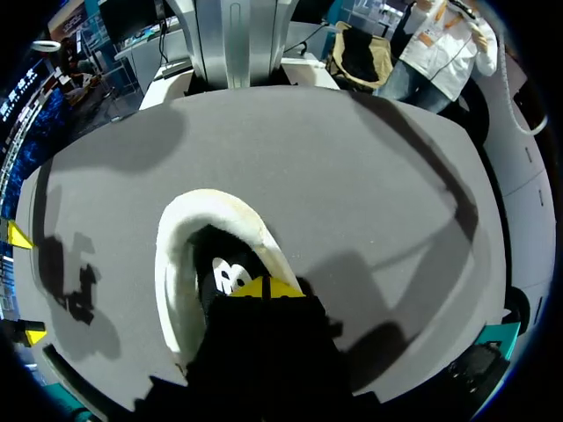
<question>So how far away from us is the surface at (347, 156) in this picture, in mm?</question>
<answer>232 mm</answer>
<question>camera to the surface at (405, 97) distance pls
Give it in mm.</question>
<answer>631 mm</answer>
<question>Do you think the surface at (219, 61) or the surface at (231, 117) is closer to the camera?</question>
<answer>The surface at (231, 117)</answer>
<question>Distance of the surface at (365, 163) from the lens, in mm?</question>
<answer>232 mm</answer>
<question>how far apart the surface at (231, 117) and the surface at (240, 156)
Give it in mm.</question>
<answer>74 mm</answer>
